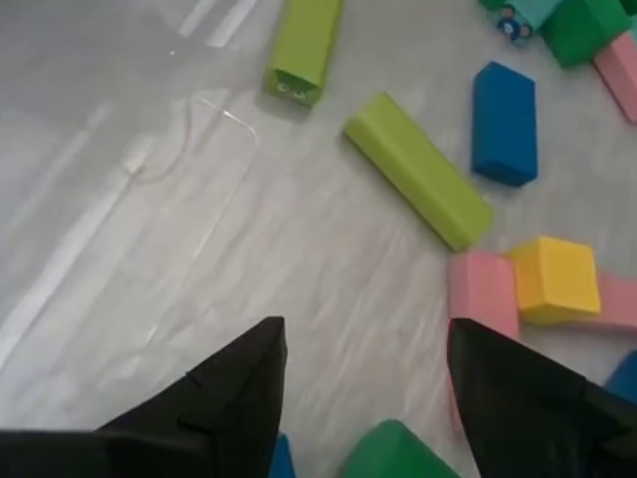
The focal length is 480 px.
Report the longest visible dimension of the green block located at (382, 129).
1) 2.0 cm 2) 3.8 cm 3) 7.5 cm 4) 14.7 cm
3) 7.5 cm

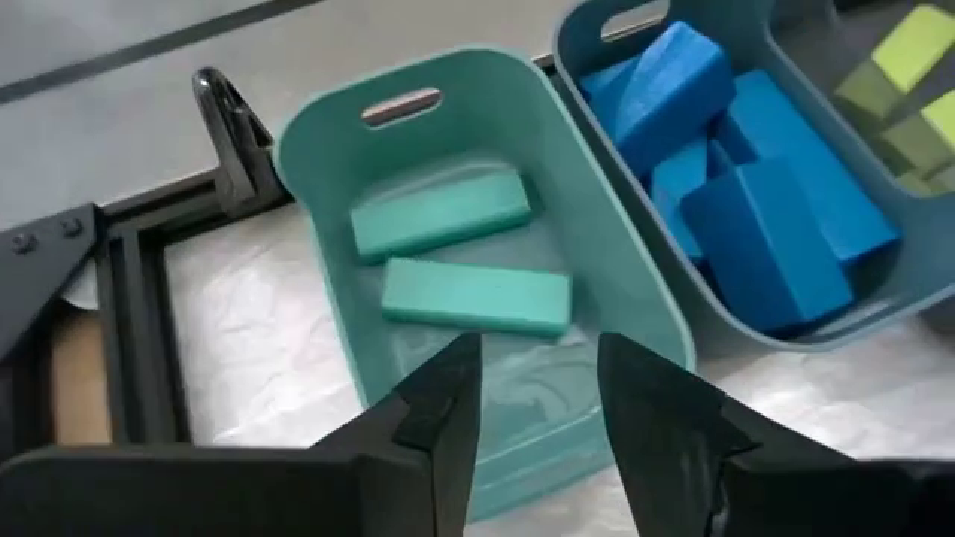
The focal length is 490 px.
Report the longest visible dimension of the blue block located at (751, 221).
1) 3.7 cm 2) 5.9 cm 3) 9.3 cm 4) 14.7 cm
2) 5.9 cm

